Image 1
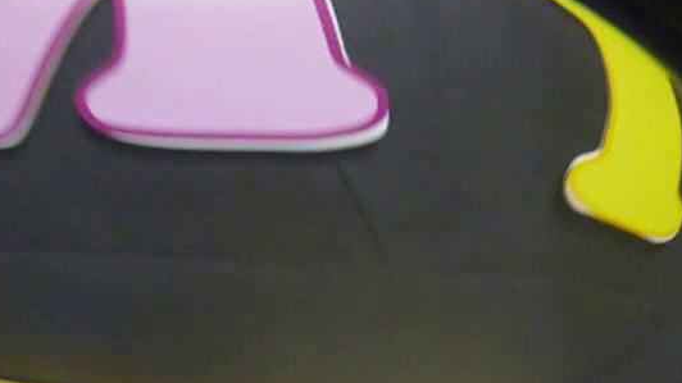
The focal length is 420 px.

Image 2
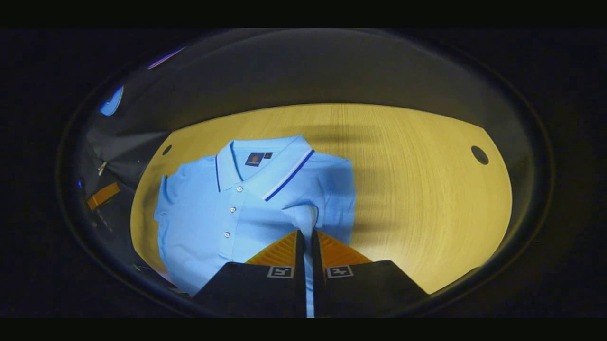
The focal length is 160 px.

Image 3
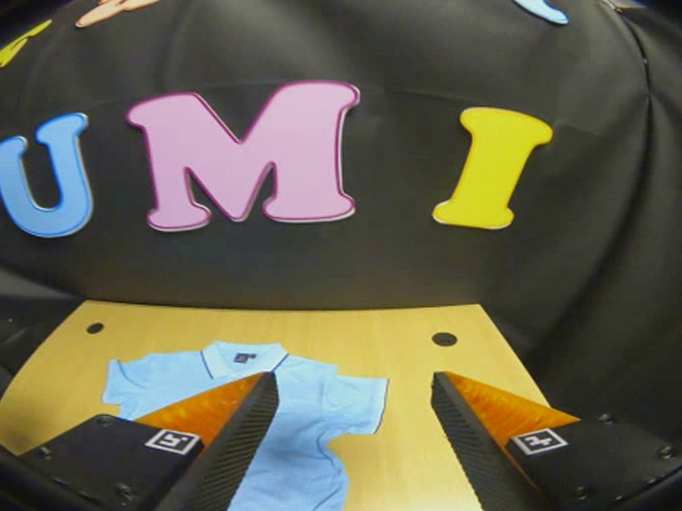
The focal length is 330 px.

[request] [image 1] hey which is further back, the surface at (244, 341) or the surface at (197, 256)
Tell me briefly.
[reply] The surface at (244, 341) is deeper.
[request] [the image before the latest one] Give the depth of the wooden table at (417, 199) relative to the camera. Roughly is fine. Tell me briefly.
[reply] Roughly 6 inches.
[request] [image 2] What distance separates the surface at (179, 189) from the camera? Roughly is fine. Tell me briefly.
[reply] It's 10 inches away.
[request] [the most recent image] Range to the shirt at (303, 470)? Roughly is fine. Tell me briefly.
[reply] It's about 15 inches away.
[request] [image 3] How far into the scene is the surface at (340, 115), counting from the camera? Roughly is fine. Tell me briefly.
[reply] I'd estimate 18 inches.
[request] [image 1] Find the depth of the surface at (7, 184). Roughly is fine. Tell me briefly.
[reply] Looks like 8 inches.
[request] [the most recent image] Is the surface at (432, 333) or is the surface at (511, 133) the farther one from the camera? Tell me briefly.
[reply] The surface at (432, 333), by depth.
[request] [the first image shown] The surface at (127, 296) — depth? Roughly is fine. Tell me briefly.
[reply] Somewhere near 10 inches.
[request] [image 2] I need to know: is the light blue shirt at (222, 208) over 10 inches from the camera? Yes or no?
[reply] No.
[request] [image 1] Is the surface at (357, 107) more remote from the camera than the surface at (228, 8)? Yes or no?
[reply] Yes.
